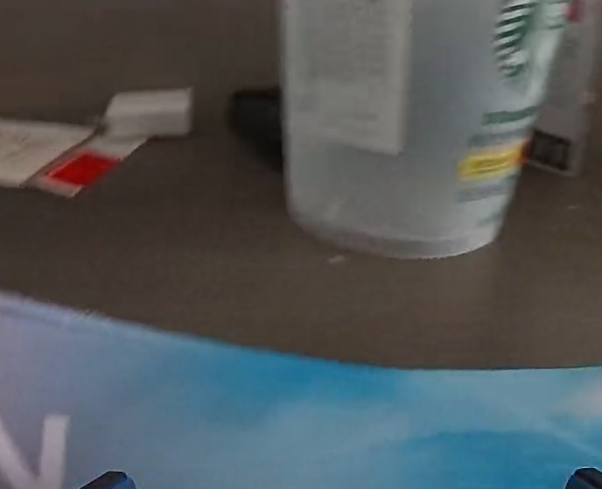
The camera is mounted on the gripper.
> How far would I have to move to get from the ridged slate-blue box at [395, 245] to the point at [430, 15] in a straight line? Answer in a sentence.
I can't see the ridged slate-blue box here.
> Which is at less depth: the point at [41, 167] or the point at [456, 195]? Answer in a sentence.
Of the point at [41, 167] and the point at [456, 195], the lower depth value goes to the point at [456, 195].
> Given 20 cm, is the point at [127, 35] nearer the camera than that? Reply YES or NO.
NO
